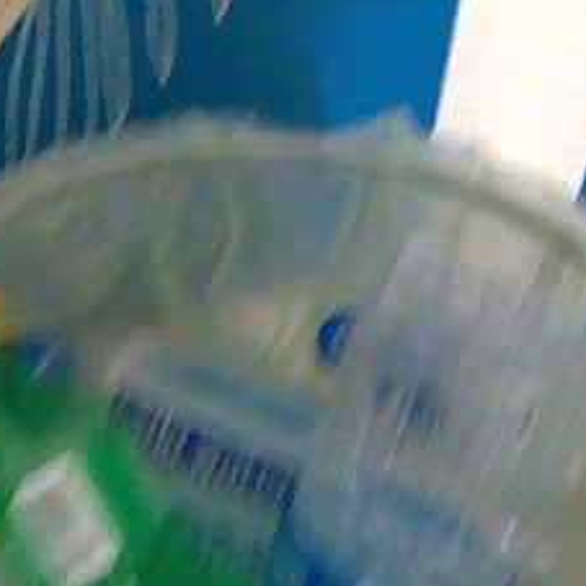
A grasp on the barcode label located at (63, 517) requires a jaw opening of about 22 mm.
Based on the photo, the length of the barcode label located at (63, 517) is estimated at 35 mm.
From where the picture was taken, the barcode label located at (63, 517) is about 280 mm away.
